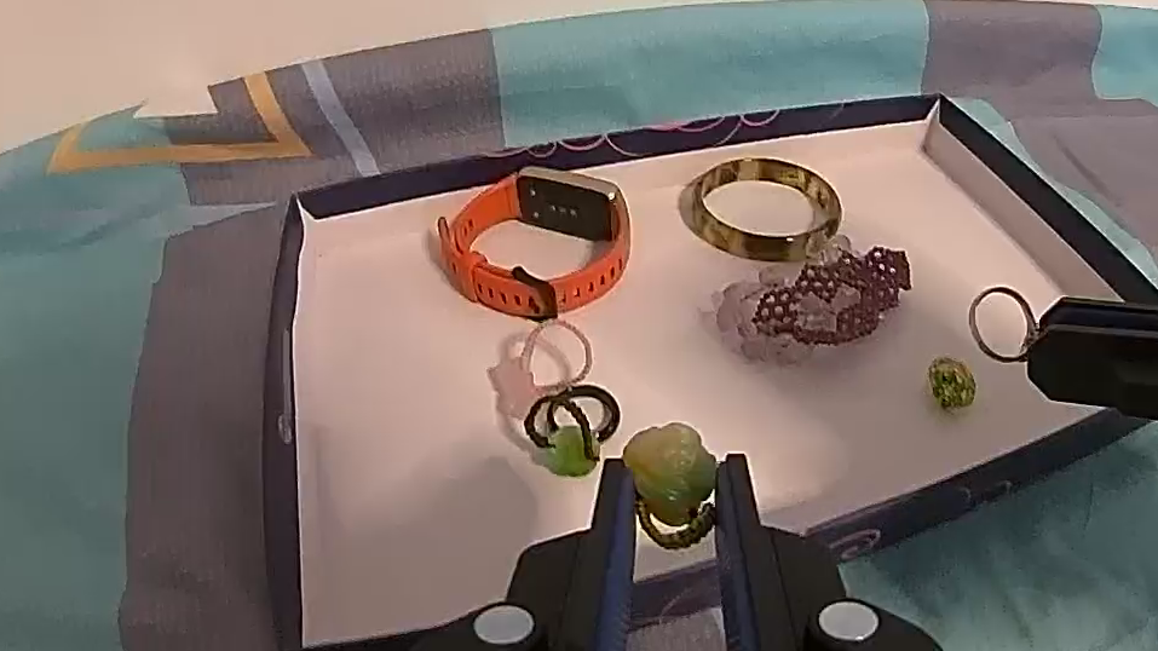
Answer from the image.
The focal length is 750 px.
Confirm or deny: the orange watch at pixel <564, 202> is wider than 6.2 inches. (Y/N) N.
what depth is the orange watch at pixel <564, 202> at About 28 centimetres.
